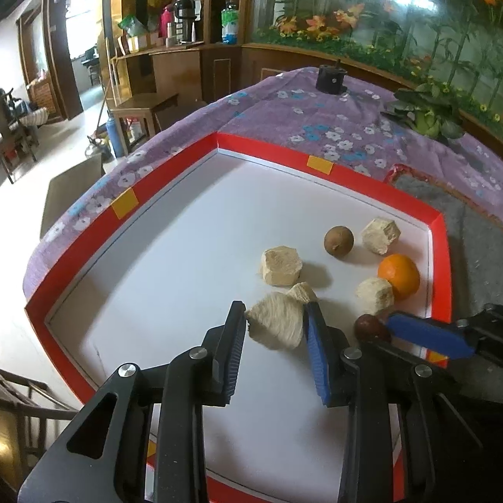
If I flick the brown round fruit at (339, 240) sideways toward whichever left-or-right border of the image is closest, does it go left or right? -> right
If the robot was trying to centre the potted plant, did its aim overshoot to the left? -> yes
Which direction, right or left, in the image should the brown round fruit at (339, 240) be carried to place it onto the potted plant? -> right
To drag the dark red date toward the middle of the image, which side of it do you hold, left or right? -> left
